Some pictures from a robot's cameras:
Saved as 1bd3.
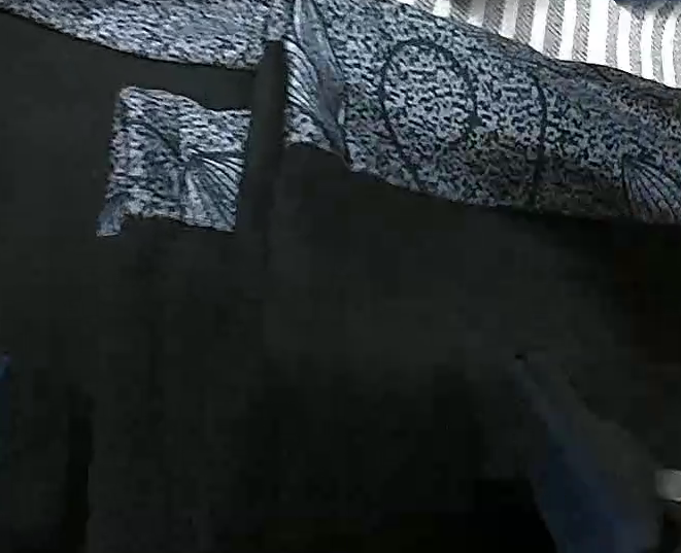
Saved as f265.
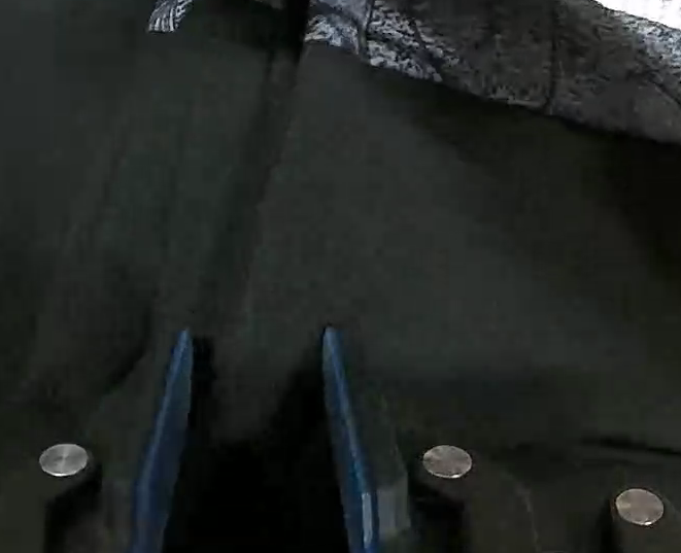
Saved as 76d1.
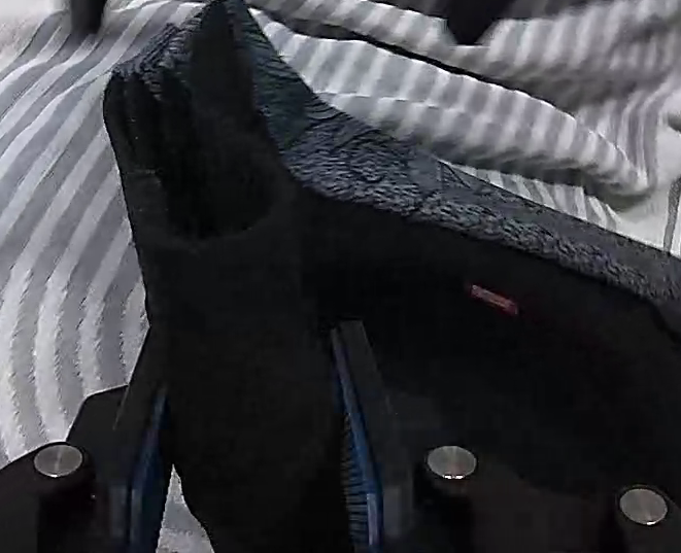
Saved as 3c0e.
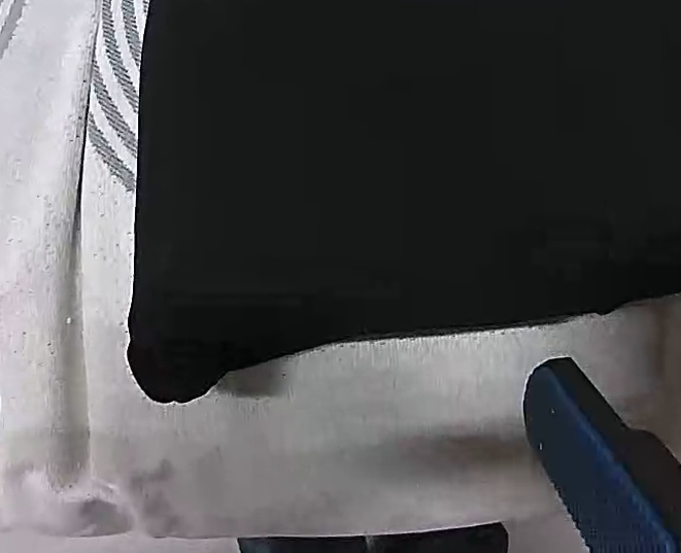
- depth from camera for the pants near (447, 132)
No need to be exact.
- 25 cm
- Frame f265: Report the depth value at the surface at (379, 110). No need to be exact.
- 15 cm
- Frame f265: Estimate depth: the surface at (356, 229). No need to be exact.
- 15 cm
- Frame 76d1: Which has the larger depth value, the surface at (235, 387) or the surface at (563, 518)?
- the surface at (235, 387)
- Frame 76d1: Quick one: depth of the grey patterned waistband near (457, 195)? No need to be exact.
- 21 cm
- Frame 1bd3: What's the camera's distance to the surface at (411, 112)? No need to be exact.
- 15 cm
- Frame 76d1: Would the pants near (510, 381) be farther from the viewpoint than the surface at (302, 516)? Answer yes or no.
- yes
